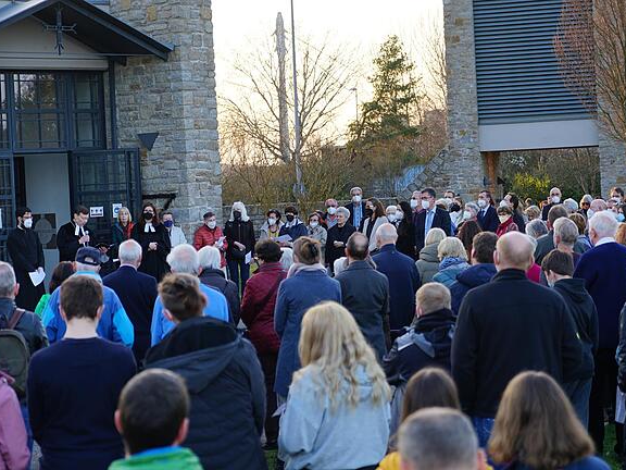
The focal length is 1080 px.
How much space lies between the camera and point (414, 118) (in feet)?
187

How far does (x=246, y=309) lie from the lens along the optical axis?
8840mm

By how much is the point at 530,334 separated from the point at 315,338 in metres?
1.46

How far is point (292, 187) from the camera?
3159 centimetres

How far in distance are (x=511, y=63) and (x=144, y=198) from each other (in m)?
14.8

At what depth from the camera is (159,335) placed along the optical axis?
7.23m

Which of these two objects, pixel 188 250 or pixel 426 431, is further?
pixel 188 250

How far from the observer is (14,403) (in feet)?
18.2

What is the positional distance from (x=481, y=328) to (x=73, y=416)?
2.28 meters

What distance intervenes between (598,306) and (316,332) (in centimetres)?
388

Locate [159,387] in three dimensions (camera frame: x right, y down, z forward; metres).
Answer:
(-0.53, 0.53, 3.72)

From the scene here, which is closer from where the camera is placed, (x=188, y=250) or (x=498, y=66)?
(x=188, y=250)

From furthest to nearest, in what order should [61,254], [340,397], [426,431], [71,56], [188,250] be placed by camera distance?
1. [71,56]
2. [61,254]
3. [188,250]
4. [340,397]
5. [426,431]

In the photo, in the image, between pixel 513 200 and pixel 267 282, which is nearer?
pixel 267 282

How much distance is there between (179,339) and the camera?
538cm

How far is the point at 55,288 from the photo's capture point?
8638 mm

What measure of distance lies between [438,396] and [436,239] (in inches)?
241

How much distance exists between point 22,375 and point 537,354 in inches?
120

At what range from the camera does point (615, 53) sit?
28.5 m

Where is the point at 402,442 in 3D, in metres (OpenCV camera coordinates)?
(0.28, 0.65, 3.39)

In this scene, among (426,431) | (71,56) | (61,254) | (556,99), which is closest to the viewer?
(426,431)

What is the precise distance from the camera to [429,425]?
11.0ft

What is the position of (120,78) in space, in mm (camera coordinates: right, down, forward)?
(-3481, -2815, 19340)
